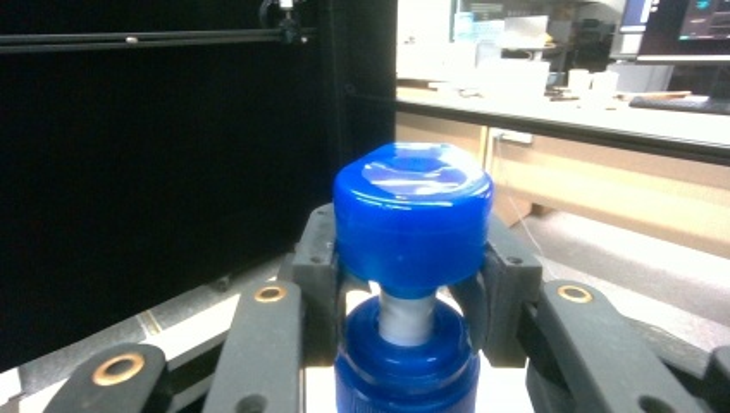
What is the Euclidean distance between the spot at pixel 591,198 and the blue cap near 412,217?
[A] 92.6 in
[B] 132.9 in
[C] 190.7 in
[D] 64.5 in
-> D
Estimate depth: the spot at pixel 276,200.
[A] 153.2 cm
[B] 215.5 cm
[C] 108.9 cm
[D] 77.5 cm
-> A
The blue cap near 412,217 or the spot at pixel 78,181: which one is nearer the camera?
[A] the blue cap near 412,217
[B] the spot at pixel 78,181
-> A
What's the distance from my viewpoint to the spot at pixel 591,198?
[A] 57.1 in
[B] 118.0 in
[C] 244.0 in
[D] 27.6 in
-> A
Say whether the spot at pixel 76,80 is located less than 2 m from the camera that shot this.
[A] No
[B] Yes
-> B
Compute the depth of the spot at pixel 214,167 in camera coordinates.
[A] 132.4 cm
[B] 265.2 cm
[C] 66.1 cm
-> A
